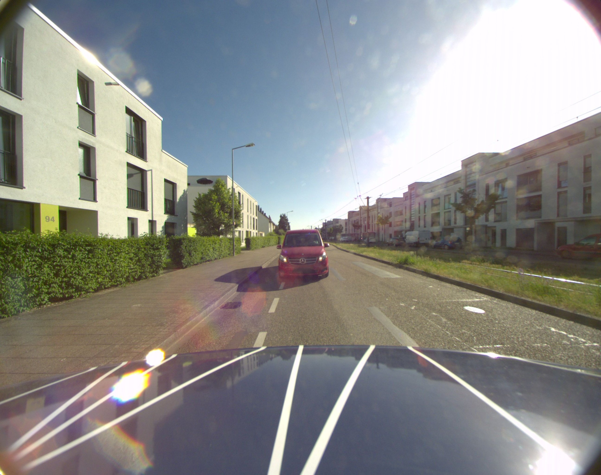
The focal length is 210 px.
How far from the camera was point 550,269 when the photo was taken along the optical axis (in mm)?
9921

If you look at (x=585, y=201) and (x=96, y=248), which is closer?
(x=96, y=248)

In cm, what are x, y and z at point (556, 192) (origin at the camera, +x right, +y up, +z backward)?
(2512, 463, -2079)

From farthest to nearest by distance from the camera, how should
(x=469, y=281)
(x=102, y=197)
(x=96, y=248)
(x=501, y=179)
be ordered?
(x=501, y=179), (x=102, y=197), (x=469, y=281), (x=96, y=248)

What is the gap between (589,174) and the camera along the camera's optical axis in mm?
18494

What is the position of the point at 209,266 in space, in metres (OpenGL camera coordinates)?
(-4.90, -1.42, -11.19)

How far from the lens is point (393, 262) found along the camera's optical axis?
11157 mm

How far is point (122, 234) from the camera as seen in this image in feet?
34.6

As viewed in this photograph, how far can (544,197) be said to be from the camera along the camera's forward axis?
71.4ft

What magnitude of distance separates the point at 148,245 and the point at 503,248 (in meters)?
31.8

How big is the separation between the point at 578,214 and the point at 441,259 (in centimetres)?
1689

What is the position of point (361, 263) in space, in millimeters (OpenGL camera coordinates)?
(3550, -1386, -12445)

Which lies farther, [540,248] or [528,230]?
[528,230]

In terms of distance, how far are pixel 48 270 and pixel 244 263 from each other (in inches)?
334

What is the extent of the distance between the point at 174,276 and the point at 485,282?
10532 millimetres

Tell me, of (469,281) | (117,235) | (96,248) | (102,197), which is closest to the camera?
(96,248)

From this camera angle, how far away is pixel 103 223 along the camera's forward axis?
9577 mm

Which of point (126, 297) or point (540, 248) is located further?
point (540, 248)

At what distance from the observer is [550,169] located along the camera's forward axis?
21.3 meters

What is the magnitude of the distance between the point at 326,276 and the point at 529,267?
10.4m

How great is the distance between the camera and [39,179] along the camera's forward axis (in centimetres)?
718

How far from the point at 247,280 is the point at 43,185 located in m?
7.70

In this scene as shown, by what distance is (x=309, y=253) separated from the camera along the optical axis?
781 cm
